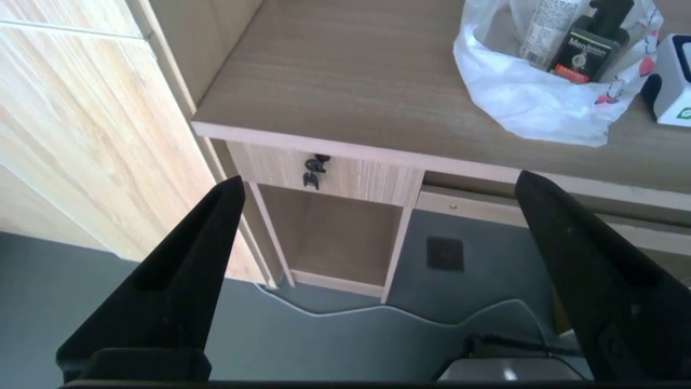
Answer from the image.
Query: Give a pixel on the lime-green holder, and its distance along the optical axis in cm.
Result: not in view
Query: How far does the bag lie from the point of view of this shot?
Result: approximately 41.1 cm
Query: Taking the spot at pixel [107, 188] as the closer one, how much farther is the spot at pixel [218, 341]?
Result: approximately 31.2 cm
